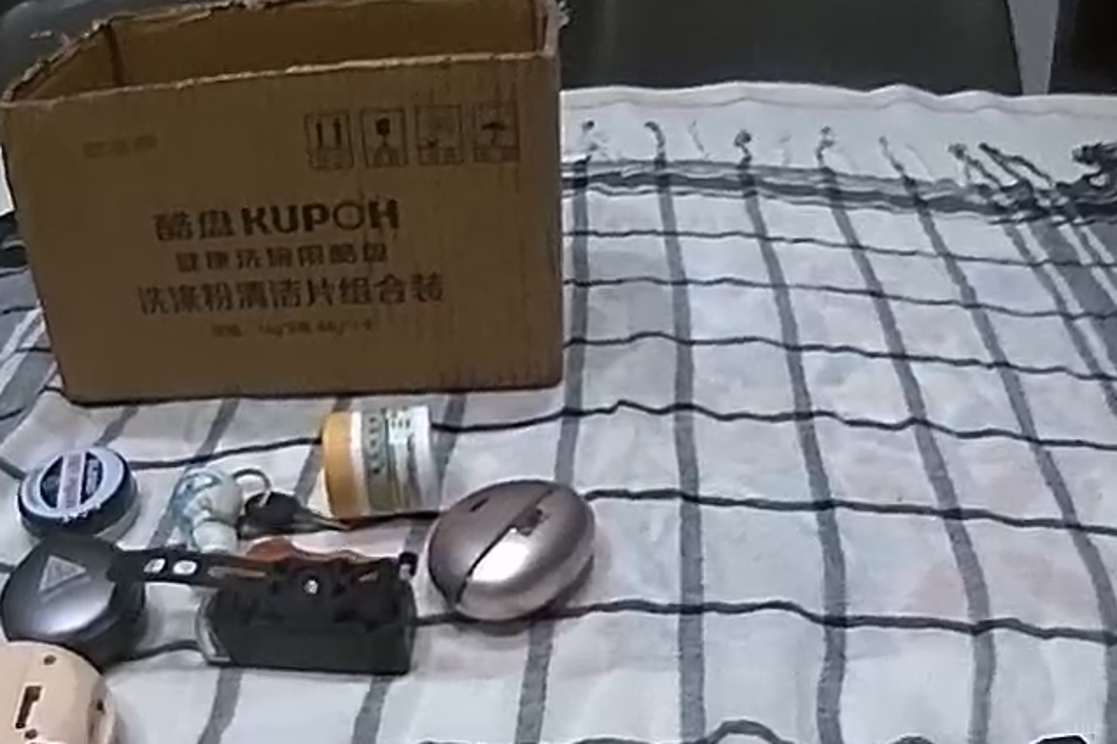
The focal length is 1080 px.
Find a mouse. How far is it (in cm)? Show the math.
Pixel: (510, 550)
Endpoints: (430, 577), (595, 522)
Size in the image = sqrt((595 - 430)**2 + (577 - 522)**2) = 174 px
Real size ~ 5.8 cm
Distance = focal length * real size / size in the image = 1080 * 5.8 / 174 = 36.0 cm
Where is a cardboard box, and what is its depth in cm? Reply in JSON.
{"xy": [286, 195], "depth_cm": 40.6}
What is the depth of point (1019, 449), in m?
0.421
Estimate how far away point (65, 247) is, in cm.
41.9
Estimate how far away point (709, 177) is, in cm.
65.5
